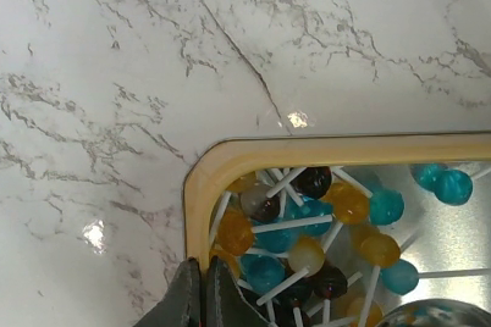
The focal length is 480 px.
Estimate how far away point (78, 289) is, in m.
0.190
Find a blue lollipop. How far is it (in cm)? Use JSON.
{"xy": [454, 184], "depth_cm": 18.4}
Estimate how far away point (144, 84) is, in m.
0.175
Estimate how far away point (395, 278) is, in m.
0.191
